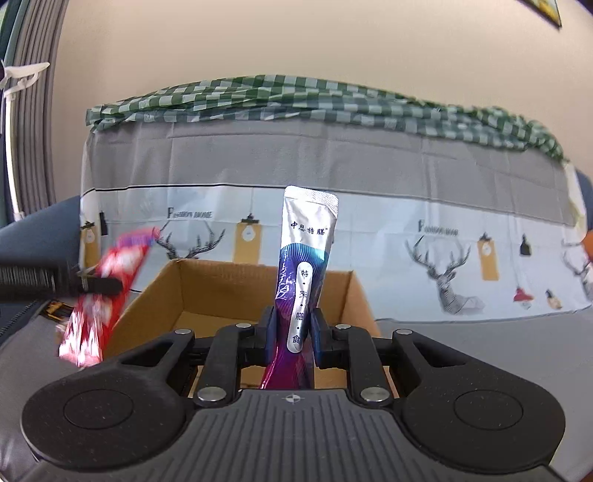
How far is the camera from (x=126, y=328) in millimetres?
267

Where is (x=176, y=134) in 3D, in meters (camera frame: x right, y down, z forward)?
(-0.295, -0.288, 0.613)

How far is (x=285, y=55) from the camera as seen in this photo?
69.1 centimetres

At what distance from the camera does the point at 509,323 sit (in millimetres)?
467

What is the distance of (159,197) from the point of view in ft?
2.07

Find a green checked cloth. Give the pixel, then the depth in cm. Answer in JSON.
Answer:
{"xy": [297, 100], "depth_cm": 60.0}

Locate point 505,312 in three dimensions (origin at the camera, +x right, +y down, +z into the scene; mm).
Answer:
(508, 151, 509)

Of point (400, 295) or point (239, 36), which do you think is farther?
point (239, 36)

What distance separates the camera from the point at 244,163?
2.062ft

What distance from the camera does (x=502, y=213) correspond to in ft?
2.04

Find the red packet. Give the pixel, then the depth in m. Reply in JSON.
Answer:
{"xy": [100, 297], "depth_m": 0.182}

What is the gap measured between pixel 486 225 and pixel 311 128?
20.78 inches

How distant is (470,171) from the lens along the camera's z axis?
2.058ft

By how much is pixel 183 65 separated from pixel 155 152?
34.7 centimetres

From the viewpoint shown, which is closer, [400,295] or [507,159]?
[400,295]

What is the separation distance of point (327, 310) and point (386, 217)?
1.009 feet

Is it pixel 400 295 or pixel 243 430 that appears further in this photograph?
pixel 400 295

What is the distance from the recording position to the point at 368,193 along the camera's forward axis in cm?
62.9

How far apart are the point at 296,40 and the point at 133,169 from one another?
1.993 ft
